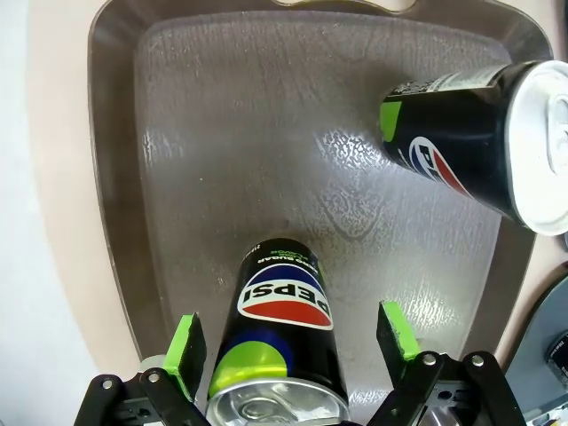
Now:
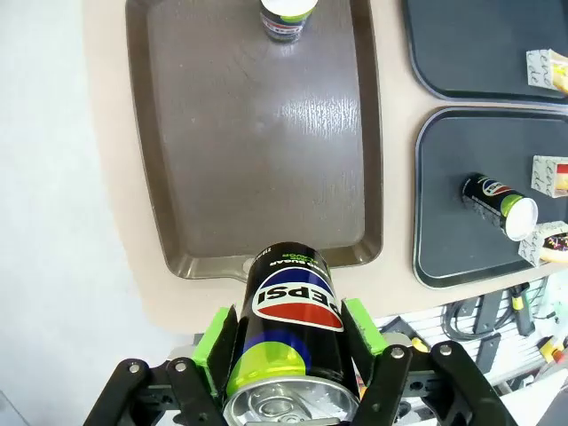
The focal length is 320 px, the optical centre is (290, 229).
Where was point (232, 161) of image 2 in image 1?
hidden
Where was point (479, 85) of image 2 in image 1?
out of view
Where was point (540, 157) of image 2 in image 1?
out of view
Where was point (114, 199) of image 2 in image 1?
[94, 350]
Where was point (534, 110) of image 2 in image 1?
out of view
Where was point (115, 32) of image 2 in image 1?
[75, 84]
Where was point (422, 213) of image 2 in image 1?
hidden
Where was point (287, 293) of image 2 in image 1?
moved
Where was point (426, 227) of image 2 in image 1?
hidden
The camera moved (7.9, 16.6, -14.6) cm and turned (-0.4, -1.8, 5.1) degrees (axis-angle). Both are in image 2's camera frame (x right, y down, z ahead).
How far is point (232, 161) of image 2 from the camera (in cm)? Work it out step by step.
Same point in image 1: hidden, so can't triangulate
Depth by eye ≈ 37.9 cm
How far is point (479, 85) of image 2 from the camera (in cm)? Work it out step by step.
Same point in image 1: out of view, so can't triangulate
Depth by eye ≈ 34.7 cm
